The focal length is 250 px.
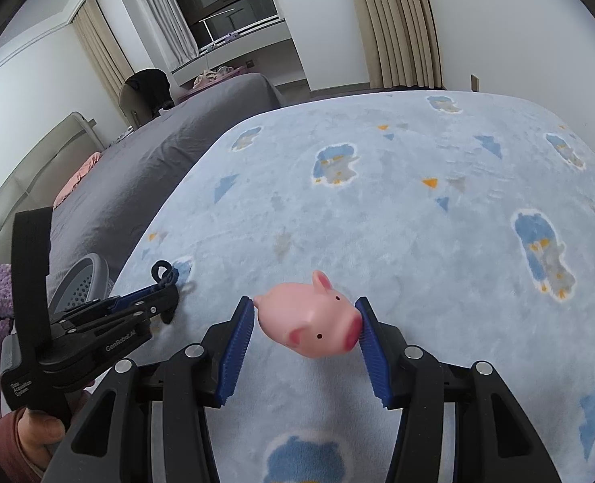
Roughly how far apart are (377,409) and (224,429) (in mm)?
98

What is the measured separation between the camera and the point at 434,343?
12.0 cm

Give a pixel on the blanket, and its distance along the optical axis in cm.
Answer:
(403, 223), 18.5 cm

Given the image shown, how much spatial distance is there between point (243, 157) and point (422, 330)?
328 mm

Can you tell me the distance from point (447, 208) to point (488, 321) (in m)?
0.102

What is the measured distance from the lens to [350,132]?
0.308m

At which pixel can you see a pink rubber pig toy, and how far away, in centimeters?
[312, 321], 9.4 centimeters

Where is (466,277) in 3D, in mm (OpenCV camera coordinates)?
(114, 24, 138)

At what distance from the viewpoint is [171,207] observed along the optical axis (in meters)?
0.331

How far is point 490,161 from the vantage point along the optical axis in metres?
0.196

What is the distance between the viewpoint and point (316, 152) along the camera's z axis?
0.296 meters

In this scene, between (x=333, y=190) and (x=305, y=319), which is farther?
(x=333, y=190)

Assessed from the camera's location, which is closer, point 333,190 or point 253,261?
point 253,261

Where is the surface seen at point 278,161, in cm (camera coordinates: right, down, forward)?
(-2.4, -10.3, 30.9)

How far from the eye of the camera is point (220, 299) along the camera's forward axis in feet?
0.634

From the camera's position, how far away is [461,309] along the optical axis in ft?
0.415

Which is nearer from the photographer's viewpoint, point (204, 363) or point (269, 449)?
point (204, 363)

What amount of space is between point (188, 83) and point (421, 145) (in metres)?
2.798

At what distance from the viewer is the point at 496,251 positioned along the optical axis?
13.9 centimetres
